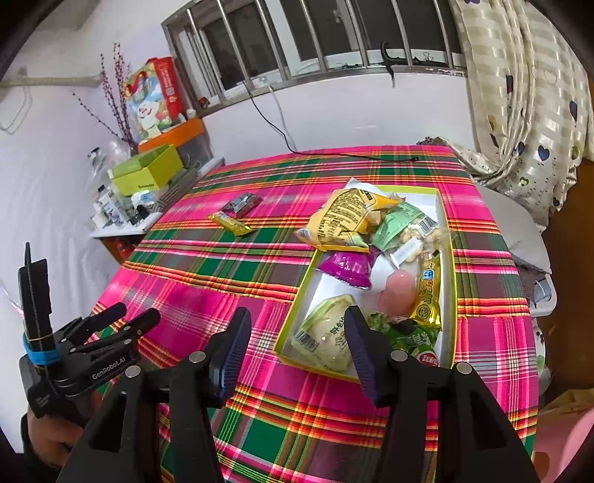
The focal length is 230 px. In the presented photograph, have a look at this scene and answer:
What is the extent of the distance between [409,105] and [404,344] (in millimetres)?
715

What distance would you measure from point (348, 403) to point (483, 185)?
2.504 feet

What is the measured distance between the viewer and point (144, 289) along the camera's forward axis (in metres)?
0.357

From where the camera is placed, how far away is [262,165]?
615mm

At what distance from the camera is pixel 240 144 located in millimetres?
842

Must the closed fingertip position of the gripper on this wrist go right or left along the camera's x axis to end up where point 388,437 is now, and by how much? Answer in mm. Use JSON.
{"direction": "right", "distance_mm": 22}

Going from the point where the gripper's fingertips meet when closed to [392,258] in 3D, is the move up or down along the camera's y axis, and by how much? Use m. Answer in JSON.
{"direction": "up", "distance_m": 0.031}

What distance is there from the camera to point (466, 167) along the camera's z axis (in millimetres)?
545

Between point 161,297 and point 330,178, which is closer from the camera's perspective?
point 161,297

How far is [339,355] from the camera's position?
0.591ft

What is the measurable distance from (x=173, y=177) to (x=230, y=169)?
0.689 feet

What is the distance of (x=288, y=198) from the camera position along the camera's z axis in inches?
17.08

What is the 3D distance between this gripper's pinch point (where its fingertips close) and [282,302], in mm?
136

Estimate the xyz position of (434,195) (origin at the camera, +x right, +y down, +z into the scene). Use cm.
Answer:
(21.0, -8.7, 29.3)

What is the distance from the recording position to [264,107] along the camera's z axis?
70.4cm

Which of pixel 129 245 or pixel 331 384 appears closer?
pixel 331 384

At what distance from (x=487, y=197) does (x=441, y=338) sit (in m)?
0.616

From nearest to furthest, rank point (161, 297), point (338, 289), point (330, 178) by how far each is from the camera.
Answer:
point (338, 289) → point (161, 297) → point (330, 178)

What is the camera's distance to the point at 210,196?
1.850ft

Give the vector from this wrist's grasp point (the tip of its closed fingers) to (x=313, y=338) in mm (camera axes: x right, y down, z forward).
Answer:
(14, 42, 69)

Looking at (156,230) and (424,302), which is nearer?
(424,302)

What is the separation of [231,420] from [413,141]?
0.827m

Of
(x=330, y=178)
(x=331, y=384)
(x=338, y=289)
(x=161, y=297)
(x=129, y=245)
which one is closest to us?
(x=331, y=384)

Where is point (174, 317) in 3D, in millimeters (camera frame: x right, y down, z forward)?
(-178, 93, 290)

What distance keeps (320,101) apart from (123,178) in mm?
731

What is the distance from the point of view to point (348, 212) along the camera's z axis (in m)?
0.214

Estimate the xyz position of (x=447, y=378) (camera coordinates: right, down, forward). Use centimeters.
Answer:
(5.3, 4.4, 5.9)
